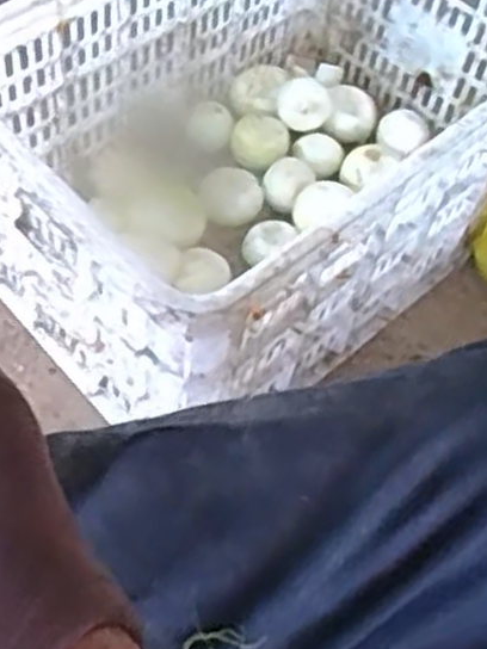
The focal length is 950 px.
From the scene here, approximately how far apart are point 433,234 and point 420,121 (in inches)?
8.15

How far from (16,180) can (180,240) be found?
0.202m

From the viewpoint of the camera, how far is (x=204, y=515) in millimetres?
378

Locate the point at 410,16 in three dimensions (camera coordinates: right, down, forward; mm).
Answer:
(181, -333, 1001)

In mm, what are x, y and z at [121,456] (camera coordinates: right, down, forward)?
(-49, 51, 383)

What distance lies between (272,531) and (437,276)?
0.669 metres

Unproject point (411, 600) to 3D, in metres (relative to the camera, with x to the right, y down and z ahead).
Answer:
(0.059, 0.097, 0.365)

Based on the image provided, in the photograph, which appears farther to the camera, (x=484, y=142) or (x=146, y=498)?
(x=484, y=142)

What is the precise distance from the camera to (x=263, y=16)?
1.060m

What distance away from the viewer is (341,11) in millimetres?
1076

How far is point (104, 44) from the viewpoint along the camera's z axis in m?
0.911

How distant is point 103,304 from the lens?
2.500 feet

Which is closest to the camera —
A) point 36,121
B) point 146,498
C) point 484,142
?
point 146,498

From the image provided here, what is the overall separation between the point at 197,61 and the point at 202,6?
0.076m

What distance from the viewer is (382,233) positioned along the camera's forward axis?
796 mm

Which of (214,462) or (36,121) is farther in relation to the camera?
(36,121)

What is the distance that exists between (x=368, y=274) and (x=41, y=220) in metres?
0.289

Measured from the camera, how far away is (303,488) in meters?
0.375

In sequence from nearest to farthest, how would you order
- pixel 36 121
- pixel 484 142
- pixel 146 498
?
pixel 146 498 < pixel 484 142 < pixel 36 121

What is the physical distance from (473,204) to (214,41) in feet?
1.108

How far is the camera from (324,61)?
1.120m

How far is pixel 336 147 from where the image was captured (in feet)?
3.423
